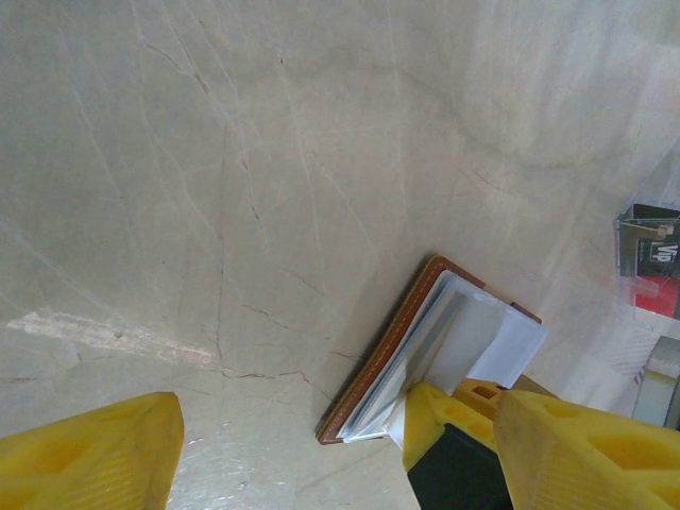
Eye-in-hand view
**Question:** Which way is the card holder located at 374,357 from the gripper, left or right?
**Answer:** right

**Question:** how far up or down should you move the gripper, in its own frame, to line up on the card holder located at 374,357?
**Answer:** down 5.0 cm

